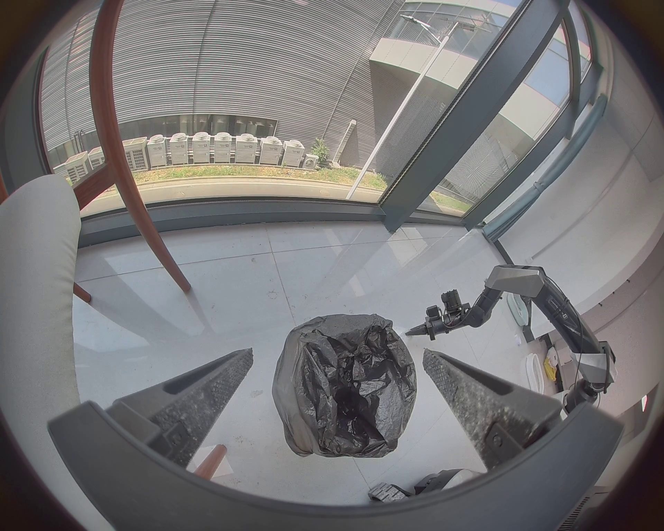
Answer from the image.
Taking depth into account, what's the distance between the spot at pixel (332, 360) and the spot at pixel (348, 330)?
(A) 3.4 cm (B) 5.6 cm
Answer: B
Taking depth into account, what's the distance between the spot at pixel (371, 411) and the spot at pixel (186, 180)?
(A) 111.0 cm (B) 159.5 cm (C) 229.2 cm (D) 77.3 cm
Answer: D
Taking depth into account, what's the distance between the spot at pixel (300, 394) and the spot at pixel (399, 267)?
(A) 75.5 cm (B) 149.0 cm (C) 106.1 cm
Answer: A
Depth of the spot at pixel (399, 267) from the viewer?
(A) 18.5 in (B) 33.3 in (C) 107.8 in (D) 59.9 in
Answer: B
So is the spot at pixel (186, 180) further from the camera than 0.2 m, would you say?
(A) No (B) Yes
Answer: B
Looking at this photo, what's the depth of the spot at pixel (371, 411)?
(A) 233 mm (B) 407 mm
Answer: A
